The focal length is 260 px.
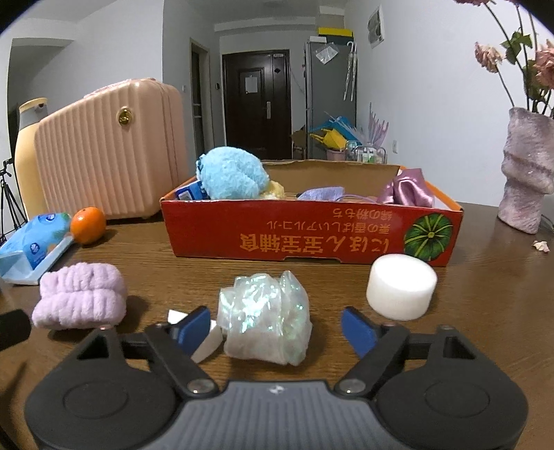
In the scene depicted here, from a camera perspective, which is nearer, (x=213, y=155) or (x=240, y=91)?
(x=213, y=155)

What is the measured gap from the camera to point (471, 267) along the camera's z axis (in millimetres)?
246

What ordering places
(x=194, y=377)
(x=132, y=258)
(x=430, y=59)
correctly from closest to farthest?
(x=194, y=377), (x=132, y=258), (x=430, y=59)

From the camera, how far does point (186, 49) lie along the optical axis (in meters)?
2.288

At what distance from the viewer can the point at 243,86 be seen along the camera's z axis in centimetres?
378.6

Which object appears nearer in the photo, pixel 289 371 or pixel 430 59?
pixel 289 371

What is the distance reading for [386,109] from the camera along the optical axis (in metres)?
1.596

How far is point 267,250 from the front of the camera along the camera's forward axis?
26.6cm

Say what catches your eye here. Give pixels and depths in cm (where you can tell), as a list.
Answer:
- small white wedge (208, 341)
- blue plush toy (232, 173): 27.8 cm
- crumpled iridescent bag (265, 316): 14.0 cm
- red cardboard box (312, 239): 25.2 cm
- white foam cylinder (402, 290): 17.9 cm
- desk (485, 311): 18.2 cm

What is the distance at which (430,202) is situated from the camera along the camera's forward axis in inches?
8.71

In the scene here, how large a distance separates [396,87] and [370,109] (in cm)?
65.0

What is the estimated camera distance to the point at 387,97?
5.008 ft

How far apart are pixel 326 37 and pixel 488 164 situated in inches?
99.29

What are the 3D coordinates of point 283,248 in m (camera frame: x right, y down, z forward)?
(0.005, -0.002, 0.262)

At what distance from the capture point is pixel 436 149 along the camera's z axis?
39.84 inches

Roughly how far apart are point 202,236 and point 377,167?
1.054 feet

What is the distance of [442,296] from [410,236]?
69 mm

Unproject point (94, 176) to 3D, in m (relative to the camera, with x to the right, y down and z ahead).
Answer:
(-0.305, -0.123, 0.337)
